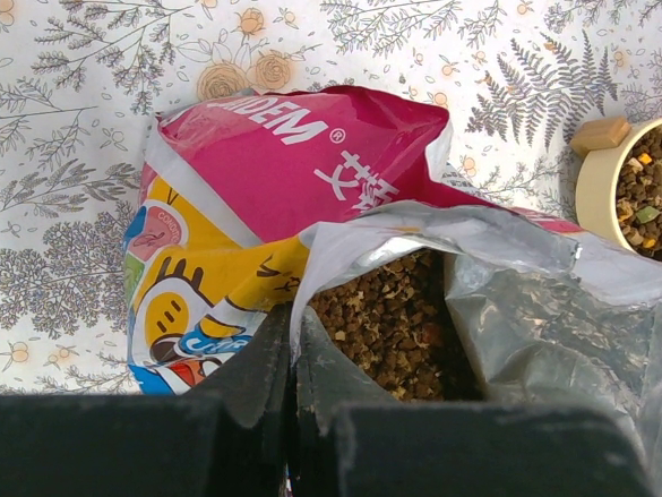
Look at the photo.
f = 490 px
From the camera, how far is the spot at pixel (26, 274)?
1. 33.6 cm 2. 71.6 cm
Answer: 1
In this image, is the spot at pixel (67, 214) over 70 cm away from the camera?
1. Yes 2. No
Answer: 2
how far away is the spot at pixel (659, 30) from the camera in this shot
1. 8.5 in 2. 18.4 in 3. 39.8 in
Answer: 2
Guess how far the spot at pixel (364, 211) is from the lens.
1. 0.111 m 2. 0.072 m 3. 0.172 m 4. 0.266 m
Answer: 3
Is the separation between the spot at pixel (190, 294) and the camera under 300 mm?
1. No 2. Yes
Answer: 2
